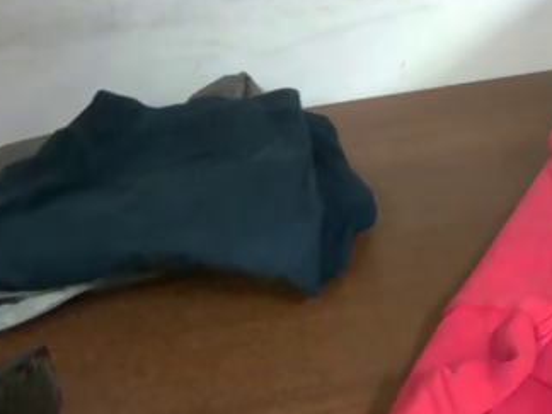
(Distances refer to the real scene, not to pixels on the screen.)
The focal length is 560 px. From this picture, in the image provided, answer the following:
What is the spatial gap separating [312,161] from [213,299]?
12.9cm

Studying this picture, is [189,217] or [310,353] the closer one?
[310,353]

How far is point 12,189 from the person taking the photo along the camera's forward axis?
0.436 m

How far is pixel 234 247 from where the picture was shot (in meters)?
0.359

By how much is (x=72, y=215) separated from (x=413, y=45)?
390mm

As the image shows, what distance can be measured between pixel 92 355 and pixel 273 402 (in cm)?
12.4

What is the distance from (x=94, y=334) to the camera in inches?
14.60

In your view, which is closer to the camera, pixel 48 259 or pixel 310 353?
pixel 310 353

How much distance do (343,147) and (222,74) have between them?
0.553 feet

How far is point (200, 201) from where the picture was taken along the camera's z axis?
394 millimetres

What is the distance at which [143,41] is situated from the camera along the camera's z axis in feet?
1.924

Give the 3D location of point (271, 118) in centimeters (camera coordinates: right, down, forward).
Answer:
(-0.3, -7.8, 48.5)

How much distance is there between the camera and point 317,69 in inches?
23.72

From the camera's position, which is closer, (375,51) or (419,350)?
(419,350)

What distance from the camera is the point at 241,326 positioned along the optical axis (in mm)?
354

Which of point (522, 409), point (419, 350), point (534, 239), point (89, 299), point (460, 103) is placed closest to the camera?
point (522, 409)

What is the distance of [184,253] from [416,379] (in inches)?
6.54

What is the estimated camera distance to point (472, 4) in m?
0.564

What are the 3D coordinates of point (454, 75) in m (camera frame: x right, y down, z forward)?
(0.203, -0.149, 0.606)

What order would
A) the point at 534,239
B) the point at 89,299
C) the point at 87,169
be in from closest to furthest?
the point at 534,239 → the point at 89,299 → the point at 87,169

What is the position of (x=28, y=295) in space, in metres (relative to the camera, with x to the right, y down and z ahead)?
(-0.165, 0.059, 0.392)

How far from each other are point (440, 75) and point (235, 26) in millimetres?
233

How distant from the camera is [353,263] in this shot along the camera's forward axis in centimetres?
38.4
